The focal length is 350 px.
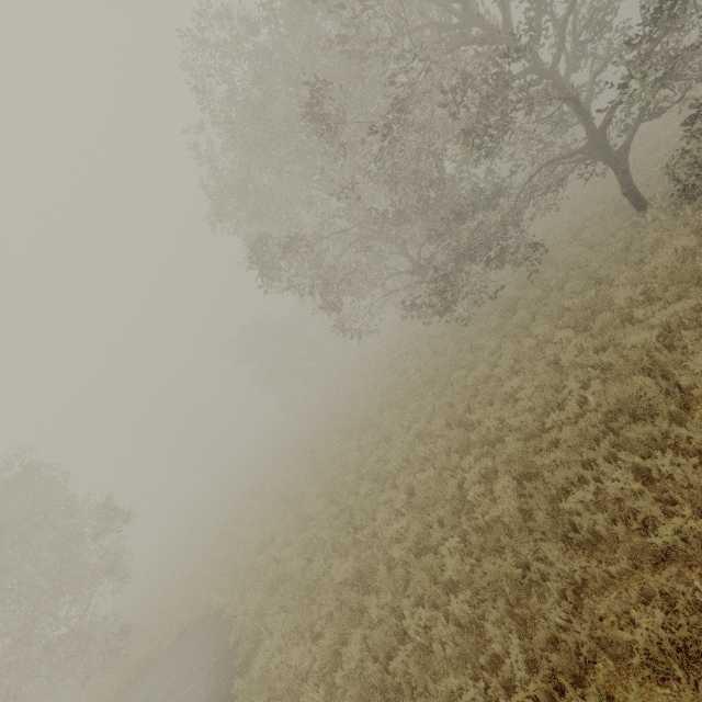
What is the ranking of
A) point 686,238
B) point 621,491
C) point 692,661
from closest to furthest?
1. point 692,661
2. point 621,491
3. point 686,238

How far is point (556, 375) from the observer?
9023 millimetres

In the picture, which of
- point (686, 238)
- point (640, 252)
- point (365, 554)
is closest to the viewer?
point (365, 554)

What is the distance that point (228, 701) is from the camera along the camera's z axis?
8.95 m

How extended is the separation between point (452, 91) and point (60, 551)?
26464 mm

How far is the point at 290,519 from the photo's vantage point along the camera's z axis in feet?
48.2

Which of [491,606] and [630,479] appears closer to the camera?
[630,479]

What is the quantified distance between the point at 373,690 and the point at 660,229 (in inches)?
525

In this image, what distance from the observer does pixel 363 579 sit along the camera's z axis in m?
7.95

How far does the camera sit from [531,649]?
4.76 m

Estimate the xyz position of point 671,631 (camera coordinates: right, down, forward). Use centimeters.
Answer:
(329, 287, 360)

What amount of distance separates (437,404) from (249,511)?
50.3 ft

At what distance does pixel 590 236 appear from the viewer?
14.7 metres

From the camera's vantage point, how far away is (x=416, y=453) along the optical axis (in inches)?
436

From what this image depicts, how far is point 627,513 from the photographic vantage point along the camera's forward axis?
5.10 metres

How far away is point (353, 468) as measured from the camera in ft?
45.7

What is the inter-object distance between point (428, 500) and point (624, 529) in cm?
460

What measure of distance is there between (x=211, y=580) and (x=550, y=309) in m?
18.1

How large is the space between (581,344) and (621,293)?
1568 millimetres

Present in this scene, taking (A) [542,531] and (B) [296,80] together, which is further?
(B) [296,80]

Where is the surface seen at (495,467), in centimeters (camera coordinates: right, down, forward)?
(329, 266, 800)

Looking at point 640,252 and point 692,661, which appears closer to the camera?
point 692,661
